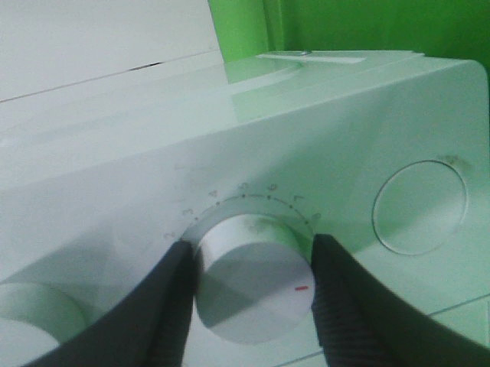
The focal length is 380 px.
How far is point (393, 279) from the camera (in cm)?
13.8
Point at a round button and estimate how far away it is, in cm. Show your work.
Position in the image: (419, 206)
Edges: (383, 244), (456, 171)
Size in the image = √((456 - 383)² + (244 - 171)²) = 103 px
Real size ≈ 3.4 cm
Distance from the camera = focal length · real size / size in the image = 380 · 3.4 / 103 = 12.5 cm
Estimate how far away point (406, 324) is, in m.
0.078
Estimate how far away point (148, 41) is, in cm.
73.9
